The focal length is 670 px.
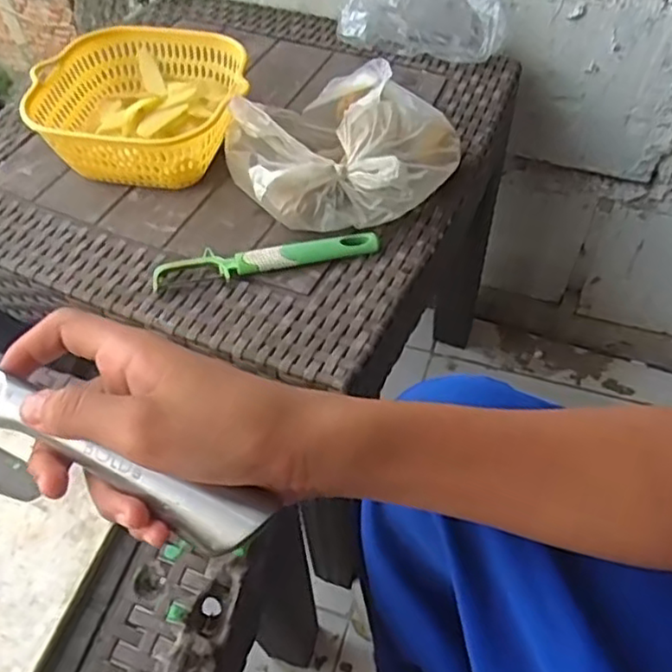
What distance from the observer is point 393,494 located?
0.30 metres

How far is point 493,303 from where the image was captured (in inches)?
40.34

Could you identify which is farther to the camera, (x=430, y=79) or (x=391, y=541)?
(x=430, y=79)

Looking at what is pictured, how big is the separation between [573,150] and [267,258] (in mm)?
486

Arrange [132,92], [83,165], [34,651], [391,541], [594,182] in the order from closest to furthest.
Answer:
[34,651], [391,541], [83,165], [132,92], [594,182]

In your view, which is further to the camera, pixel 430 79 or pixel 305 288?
pixel 430 79

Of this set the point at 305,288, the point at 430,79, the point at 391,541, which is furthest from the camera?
the point at 430,79

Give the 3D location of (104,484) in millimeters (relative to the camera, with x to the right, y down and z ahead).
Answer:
(-100, 64, 289)

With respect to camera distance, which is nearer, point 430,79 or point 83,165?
point 83,165

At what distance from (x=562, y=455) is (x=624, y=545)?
0.181 feet

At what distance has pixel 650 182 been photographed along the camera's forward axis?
80.7 centimetres

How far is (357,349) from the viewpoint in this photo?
0.47 meters

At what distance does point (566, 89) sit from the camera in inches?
29.57

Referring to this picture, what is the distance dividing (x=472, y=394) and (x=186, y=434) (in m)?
0.20

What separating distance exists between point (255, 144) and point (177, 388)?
323 millimetres

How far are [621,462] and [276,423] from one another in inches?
6.10

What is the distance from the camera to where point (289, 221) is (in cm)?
53.2

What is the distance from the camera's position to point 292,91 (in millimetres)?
680

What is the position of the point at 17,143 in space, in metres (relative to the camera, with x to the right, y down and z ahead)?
(-0.303, -0.184, 0.630)

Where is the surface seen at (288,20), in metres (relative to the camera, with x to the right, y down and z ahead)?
(-0.055, -0.361, 0.755)

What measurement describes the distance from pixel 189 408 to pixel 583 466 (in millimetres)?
174

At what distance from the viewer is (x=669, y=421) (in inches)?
12.31

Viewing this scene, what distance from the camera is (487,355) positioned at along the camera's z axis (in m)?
1.01
